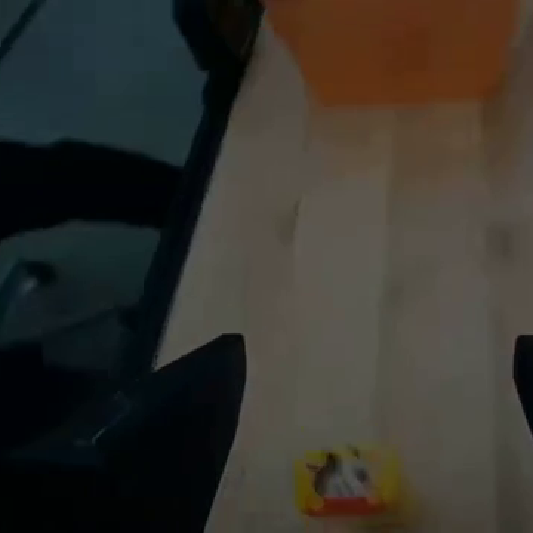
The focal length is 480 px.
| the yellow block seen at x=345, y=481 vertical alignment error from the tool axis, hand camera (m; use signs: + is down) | 0.031 |
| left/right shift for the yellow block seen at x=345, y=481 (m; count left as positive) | 0.008 |
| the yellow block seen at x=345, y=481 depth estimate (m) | 0.113 |
